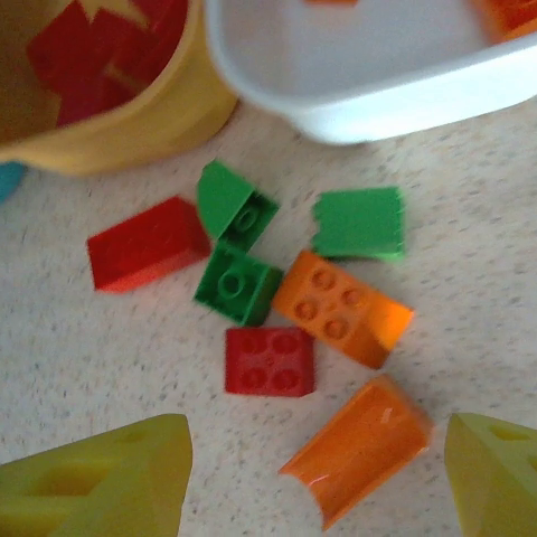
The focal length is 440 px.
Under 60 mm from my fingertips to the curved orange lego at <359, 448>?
no
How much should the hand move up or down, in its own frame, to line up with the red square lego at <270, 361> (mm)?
down 54 mm
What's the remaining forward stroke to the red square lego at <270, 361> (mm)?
about 95 mm
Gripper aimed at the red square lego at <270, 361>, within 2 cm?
no
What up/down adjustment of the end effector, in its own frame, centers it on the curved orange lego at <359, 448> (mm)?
down 71 mm
